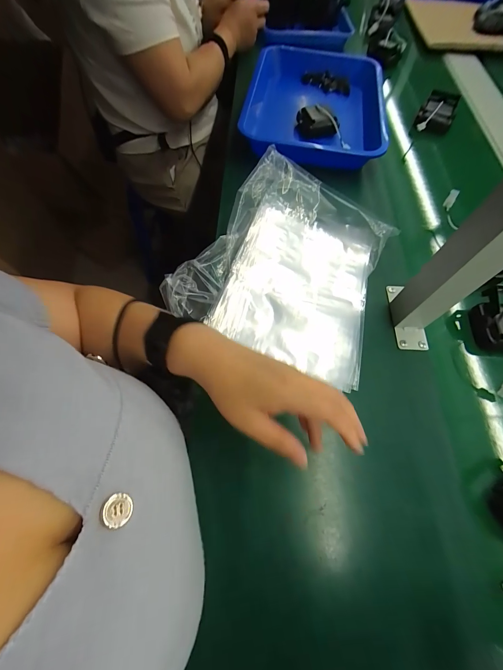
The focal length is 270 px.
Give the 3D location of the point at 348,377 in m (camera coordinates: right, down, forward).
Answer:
(0.120, 0.052, 0.339)

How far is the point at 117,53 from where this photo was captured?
519mm

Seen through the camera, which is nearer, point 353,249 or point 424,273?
point 424,273

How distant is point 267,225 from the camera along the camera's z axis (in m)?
0.420

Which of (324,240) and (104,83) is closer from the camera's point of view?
(324,240)

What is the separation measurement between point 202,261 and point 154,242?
117.9 cm

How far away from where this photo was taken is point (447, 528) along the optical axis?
32.3cm

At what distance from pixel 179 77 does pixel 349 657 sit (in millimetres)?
909

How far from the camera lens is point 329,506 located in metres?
0.283

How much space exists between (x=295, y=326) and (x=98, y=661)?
31.6 centimetres

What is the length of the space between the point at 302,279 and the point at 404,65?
2.229 metres

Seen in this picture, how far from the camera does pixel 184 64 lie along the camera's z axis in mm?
536

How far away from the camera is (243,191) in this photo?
404 millimetres

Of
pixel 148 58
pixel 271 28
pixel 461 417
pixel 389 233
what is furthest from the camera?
pixel 271 28

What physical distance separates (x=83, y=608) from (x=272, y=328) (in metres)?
0.289

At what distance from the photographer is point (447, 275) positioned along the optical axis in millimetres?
282

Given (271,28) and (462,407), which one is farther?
(271,28)

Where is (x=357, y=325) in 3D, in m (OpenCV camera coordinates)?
(0.143, -0.013, 0.371)

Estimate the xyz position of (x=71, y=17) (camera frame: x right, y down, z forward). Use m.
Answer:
(-0.339, -0.597, 0.517)

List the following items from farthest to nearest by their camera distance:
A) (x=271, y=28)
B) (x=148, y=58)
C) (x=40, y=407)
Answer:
(x=271, y=28)
(x=148, y=58)
(x=40, y=407)

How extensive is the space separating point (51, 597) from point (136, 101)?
82.9cm

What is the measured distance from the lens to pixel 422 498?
34.7cm

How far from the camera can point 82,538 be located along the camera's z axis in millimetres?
151
